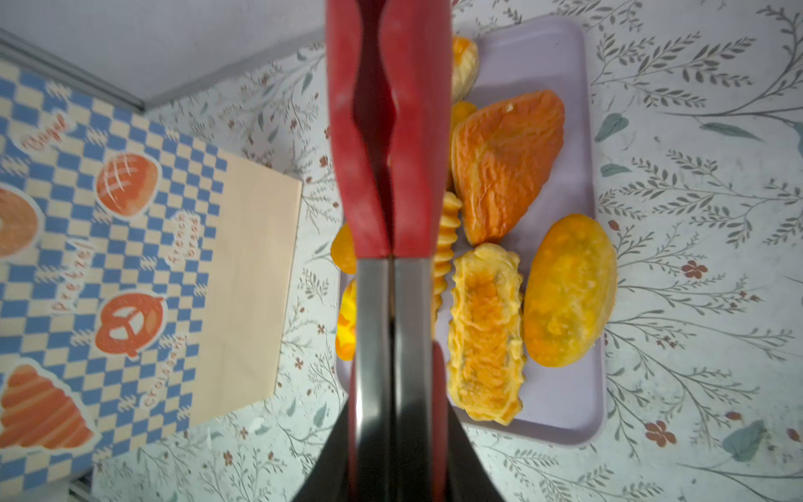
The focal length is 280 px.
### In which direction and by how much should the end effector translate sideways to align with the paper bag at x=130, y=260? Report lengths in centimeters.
23.8 centimeters to the left

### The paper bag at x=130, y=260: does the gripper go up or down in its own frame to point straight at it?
down

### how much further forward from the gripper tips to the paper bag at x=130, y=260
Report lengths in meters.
roughly 0.159 meters

